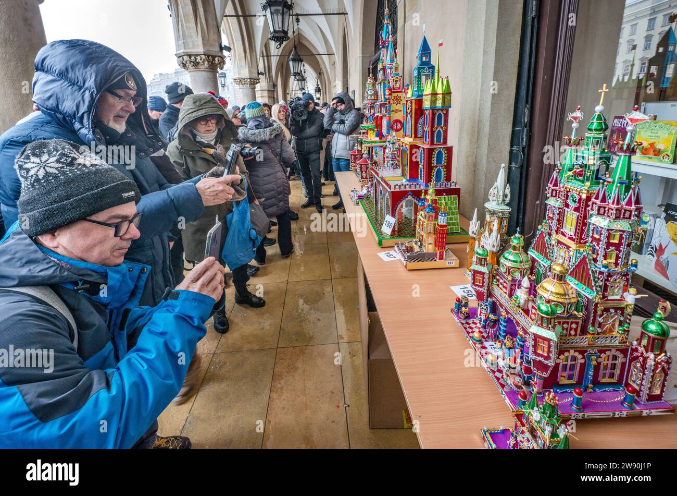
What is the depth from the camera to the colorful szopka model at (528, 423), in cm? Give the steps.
Edge pixels: (484, 428), (575, 427)
Physical span across the line of sight ≈ 25.4 cm
Span in the image = √((575 − 484)² + (428 − 427)²) = 91 px
Focal length ≈ 350 px
Depth = focal length × physical span / span in the image = 350 × 25.4 / 91 = 97.7 cm
